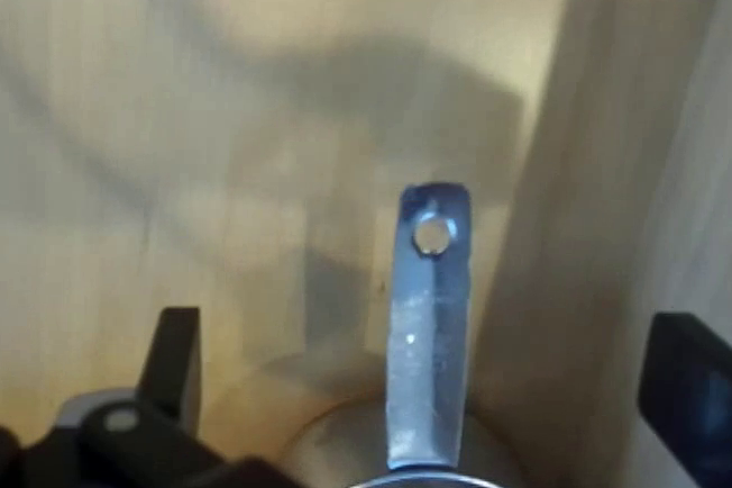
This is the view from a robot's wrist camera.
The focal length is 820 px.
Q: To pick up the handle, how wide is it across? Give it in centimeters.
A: 1.5 centimeters.
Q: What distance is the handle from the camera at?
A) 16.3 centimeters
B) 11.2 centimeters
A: A)
